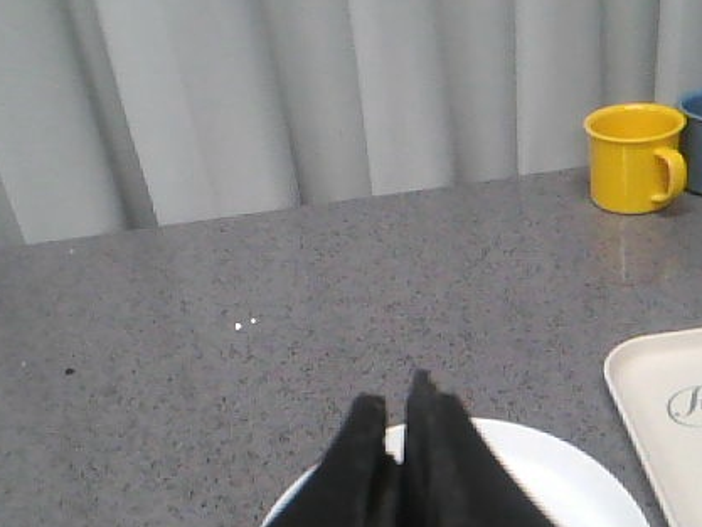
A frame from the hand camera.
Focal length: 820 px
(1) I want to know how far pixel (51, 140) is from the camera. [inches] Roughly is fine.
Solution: 29 inches
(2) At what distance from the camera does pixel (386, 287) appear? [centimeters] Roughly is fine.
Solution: 62 centimeters
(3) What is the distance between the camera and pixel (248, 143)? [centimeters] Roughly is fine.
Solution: 73 centimeters
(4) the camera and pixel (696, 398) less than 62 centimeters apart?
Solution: yep
